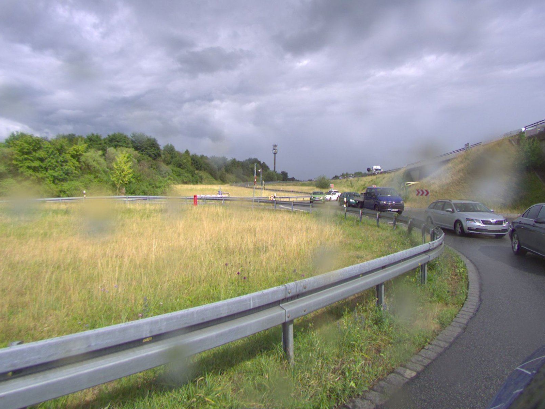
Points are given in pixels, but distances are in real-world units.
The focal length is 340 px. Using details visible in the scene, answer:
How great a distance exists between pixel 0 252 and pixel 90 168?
42815 mm

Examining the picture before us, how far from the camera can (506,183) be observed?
92.4 feet

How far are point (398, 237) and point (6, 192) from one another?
49992 mm

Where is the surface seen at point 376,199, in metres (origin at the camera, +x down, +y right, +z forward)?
(-0.37, 7.59, 25.18)

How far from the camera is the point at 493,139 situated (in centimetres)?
4173

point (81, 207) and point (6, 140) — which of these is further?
point (6, 140)

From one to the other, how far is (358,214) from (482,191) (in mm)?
14411

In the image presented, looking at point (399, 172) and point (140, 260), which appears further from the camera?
point (399, 172)

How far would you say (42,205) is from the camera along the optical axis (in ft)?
91.6

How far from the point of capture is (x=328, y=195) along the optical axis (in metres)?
50.6

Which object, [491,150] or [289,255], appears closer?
[289,255]

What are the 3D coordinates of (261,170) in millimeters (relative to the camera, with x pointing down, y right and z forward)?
(-3643, -1278, 37435)

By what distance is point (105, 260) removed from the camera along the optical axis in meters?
9.34

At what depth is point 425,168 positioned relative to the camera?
7277cm

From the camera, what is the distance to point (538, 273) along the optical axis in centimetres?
729

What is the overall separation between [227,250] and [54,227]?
45.7 feet

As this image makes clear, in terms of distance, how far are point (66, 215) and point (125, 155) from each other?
24.6 m

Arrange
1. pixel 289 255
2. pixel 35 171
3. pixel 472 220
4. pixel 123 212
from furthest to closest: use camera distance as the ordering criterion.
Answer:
pixel 35 171
pixel 123 212
pixel 472 220
pixel 289 255

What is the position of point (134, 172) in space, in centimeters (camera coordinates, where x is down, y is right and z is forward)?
(-498, -2217, 5298)

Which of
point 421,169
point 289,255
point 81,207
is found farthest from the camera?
point 421,169

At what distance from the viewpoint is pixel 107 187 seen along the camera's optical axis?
48453 mm

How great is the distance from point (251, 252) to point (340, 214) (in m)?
13.7

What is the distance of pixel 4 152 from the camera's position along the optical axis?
4545 centimetres
